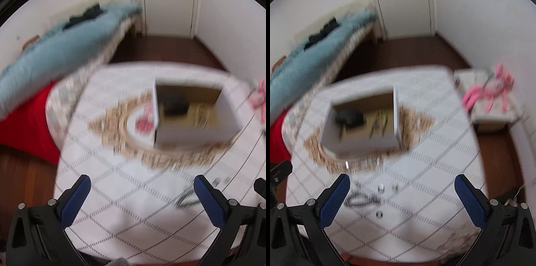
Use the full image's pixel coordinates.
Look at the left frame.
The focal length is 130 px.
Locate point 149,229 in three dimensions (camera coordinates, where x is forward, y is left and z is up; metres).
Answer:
(0.175, -0.027, -0.173)

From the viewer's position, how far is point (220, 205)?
55 millimetres

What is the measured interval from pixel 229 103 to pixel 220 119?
55mm

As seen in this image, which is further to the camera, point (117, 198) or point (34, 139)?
point (34, 139)

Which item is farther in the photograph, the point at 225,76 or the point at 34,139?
the point at 34,139

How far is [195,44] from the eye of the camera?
1.458m

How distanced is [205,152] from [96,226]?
10.69 inches

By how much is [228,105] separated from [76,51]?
0.508 m

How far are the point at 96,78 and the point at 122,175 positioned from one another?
13.34 inches

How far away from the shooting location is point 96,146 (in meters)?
0.268

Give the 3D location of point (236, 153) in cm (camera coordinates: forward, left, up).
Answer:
(21.9, -24.5, -4.6)

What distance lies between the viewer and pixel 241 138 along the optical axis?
23.5cm

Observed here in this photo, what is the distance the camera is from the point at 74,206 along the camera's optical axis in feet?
0.238

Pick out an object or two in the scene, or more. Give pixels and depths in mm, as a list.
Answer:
- diamond-patterned white tabletop [130,200]: 207 mm

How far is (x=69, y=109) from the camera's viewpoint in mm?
349

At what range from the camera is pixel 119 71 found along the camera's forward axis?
401 mm

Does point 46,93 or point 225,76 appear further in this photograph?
point 225,76

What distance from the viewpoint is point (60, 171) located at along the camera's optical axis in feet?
0.809
